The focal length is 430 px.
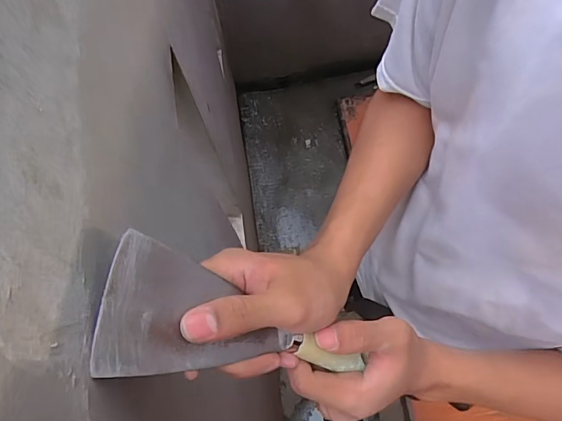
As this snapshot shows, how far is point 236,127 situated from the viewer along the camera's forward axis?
1428mm

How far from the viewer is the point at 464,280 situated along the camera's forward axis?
382mm

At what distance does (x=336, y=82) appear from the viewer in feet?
5.944

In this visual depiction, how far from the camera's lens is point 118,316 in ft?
0.677

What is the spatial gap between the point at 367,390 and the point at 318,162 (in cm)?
146.5

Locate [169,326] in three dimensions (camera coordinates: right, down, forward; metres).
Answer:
(-0.058, 0.060, 0.223)

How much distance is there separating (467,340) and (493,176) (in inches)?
8.97

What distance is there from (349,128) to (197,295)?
1.570 m

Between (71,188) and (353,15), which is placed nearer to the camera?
(71,188)

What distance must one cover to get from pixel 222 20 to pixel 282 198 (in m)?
0.681

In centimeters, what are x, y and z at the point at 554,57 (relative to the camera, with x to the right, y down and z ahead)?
(13.3, -7.4, 20.9)

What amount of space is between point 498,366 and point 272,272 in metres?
0.218

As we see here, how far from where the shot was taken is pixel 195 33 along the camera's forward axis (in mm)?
1119

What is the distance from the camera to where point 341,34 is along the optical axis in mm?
1652

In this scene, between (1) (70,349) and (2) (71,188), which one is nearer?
(1) (70,349)

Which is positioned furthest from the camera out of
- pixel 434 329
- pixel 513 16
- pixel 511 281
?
pixel 434 329

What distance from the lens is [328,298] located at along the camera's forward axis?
0.891 ft

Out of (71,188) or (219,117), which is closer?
(71,188)

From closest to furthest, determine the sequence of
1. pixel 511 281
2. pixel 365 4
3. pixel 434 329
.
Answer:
pixel 511 281 < pixel 434 329 < pixel 365 4

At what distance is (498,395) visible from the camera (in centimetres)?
33.4

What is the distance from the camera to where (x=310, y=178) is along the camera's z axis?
168.2 cm

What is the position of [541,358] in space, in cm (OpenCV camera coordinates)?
(21.6, 12.3, 35.6)

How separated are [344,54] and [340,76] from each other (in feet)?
0.318
